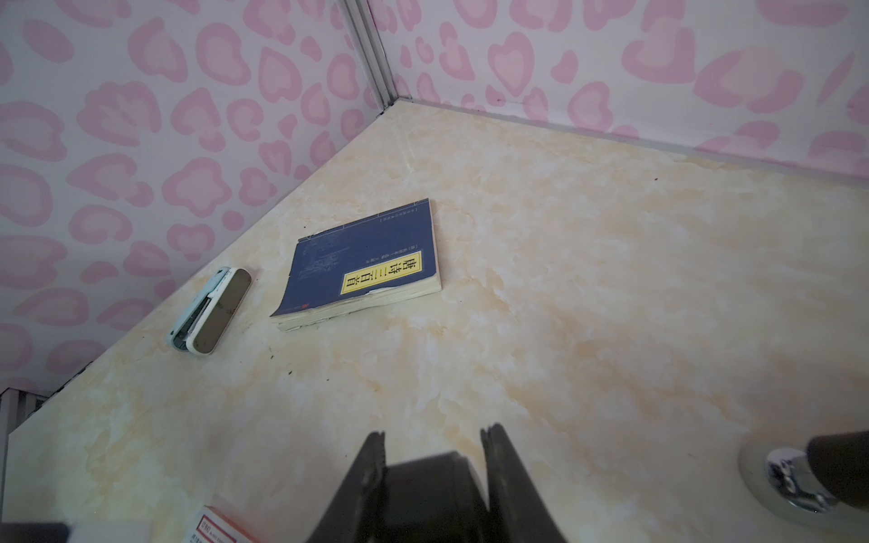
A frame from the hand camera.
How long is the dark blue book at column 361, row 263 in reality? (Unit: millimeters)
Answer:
About 183mm
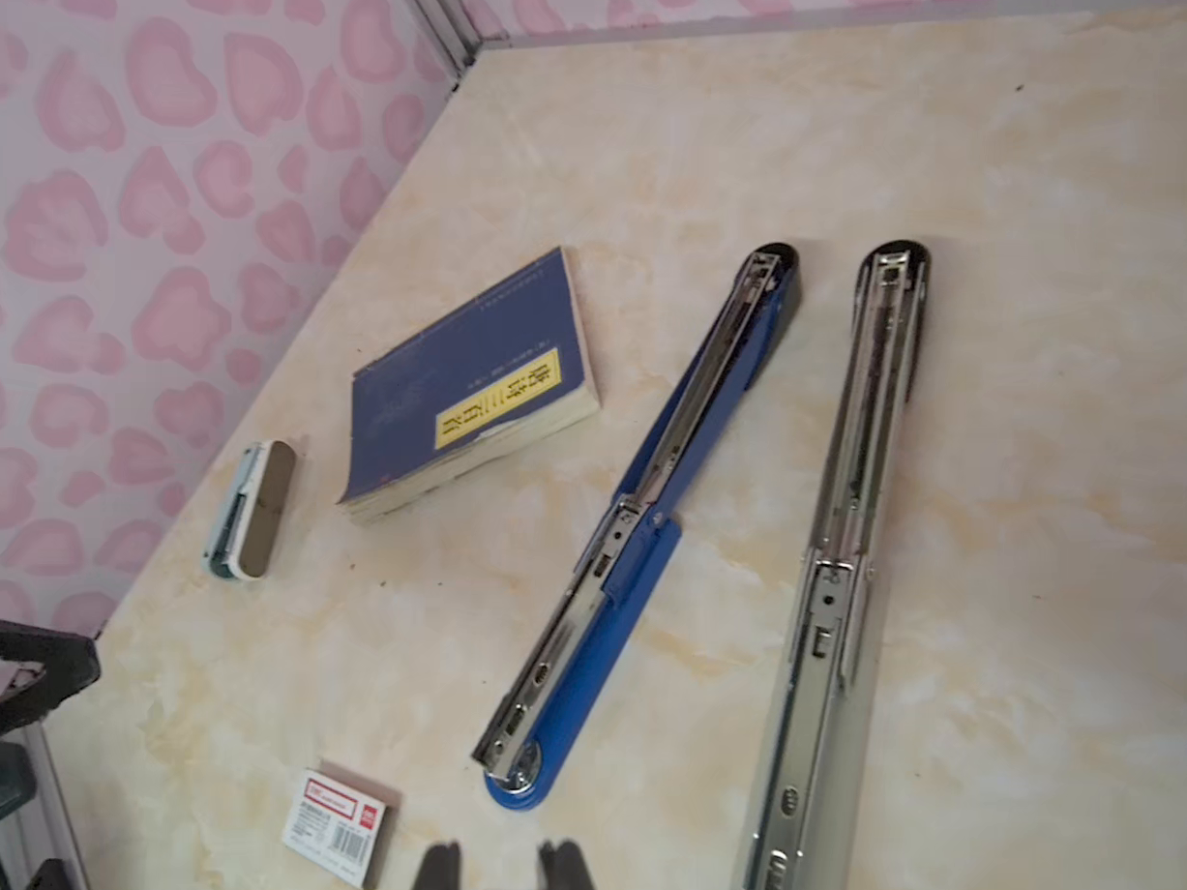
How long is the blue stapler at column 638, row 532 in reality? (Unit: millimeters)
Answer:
About 287mm
